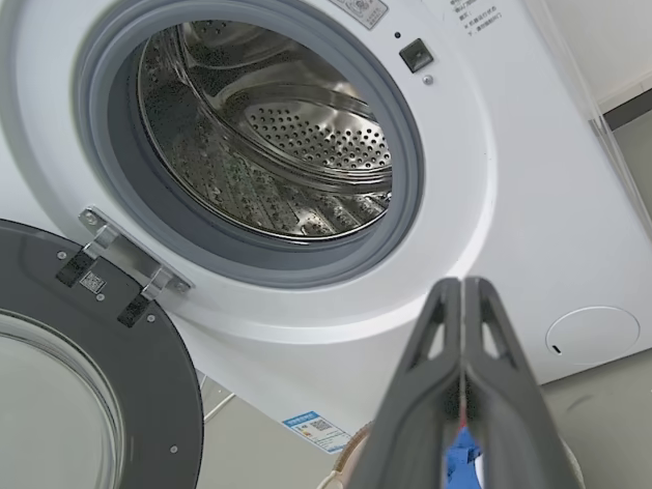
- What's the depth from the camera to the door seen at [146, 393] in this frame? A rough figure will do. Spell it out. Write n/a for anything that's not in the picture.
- sixty-two centimetres
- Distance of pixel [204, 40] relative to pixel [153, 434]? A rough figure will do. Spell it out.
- fifty-nine centimetres
